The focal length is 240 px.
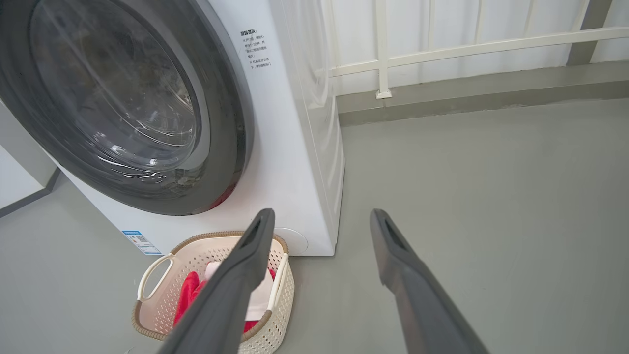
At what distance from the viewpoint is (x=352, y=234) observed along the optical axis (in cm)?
63.7

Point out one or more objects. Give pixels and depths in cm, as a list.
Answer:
- white railing (442, 53): 106.2 cm
- basket (162, 309): 48.8 cm

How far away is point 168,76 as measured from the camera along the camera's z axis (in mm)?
380

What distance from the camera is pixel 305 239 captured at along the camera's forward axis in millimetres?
546

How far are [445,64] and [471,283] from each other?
1.086m

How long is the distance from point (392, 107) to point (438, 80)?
0.338m

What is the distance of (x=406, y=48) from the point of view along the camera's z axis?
110.4cm

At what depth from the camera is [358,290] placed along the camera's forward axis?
51.3 centimetres

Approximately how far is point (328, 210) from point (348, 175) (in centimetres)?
33.6

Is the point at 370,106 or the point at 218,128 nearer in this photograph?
the point at 218,128

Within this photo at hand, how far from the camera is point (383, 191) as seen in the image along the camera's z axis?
0.747m

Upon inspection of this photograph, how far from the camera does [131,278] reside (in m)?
0.698

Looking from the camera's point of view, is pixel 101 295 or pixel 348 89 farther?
pixel 348 89

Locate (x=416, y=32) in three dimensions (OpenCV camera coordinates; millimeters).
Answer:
(464, -650, 1058)

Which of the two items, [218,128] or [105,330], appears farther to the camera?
[105,330]

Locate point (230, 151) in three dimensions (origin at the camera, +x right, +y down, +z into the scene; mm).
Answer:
(-127, -41, 374)

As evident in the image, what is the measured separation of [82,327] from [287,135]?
0.753m

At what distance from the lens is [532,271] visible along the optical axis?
0.458 metres
